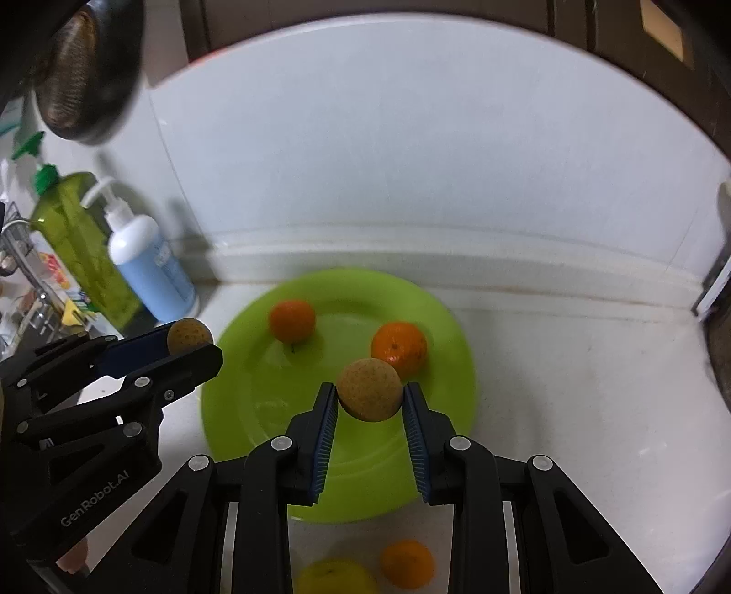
how wide the brown fruit at (369, 386) is?
a. 3 cm
b. 1 cm
Answer:
a
distance from camera to the white-and-blue pump bottle?
a. 19 cm
b. 59 cm
c. 34 cm
Answer:
a
